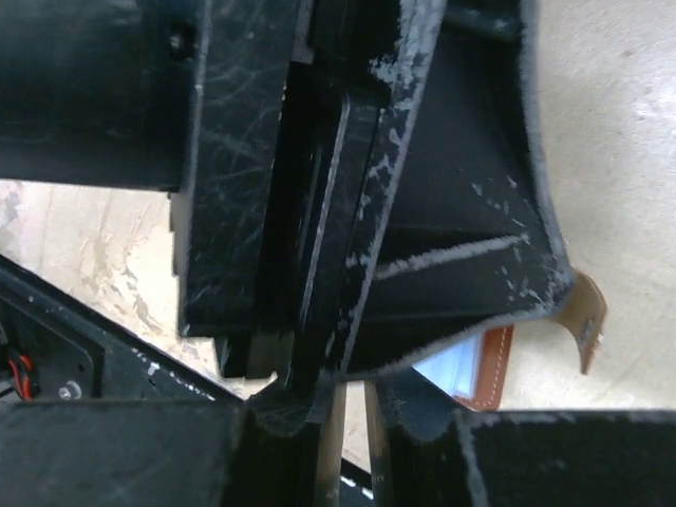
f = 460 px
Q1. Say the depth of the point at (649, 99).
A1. 0.138 meters.

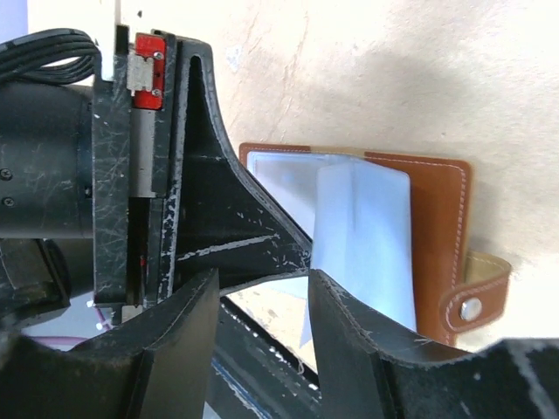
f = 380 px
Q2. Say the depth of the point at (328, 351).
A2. 0.093 meters.

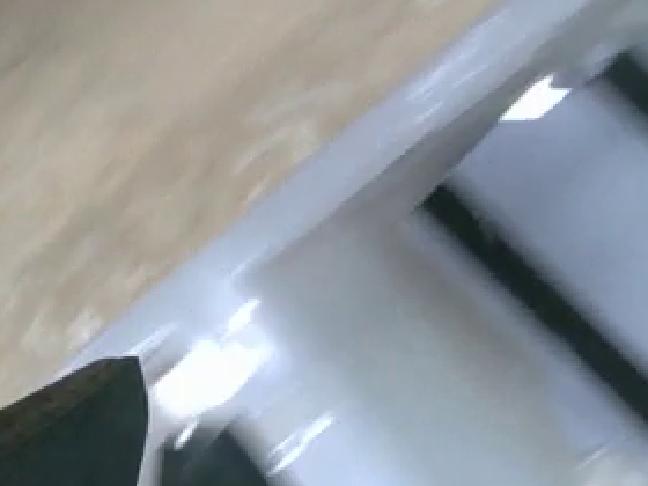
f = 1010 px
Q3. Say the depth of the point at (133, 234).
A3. 0.283 meters.

